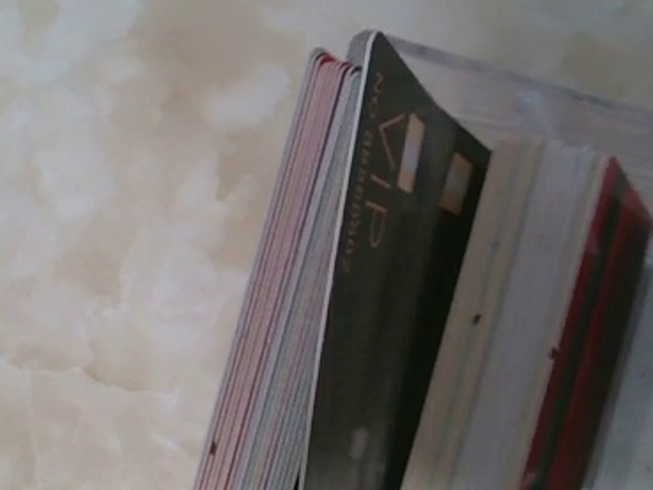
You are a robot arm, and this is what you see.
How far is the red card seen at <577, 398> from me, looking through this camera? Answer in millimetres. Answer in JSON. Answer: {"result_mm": 125}
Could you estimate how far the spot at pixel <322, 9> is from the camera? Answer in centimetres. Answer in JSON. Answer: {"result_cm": 20.6}
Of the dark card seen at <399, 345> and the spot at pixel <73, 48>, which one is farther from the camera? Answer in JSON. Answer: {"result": "spot at pixel <73, 48>"}
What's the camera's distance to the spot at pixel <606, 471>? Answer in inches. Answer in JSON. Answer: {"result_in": 5.1}
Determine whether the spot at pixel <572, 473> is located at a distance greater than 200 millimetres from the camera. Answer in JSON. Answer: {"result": false}
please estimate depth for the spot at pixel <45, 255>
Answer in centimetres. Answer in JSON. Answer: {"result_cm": 20.5}
